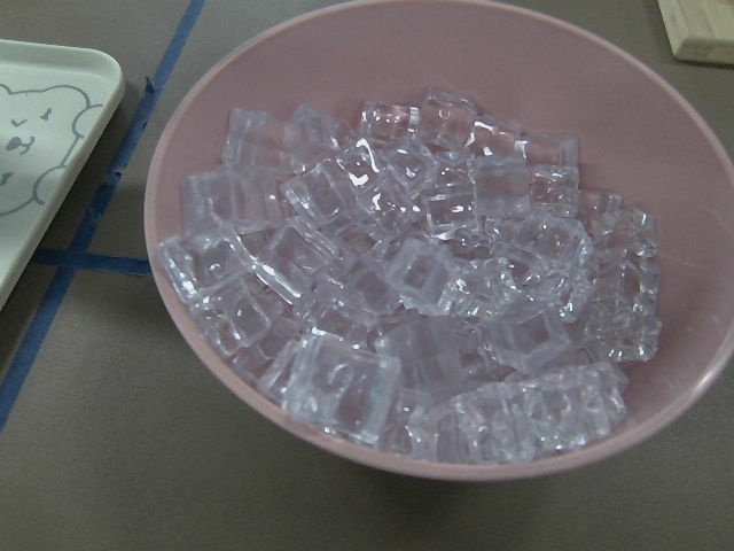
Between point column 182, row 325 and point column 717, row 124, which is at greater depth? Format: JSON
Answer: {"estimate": "point column 717, row 124"}
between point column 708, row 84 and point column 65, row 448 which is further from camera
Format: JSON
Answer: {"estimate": "point column 708, row 84"}
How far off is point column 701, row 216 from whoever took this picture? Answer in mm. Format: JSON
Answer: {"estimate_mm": 200}
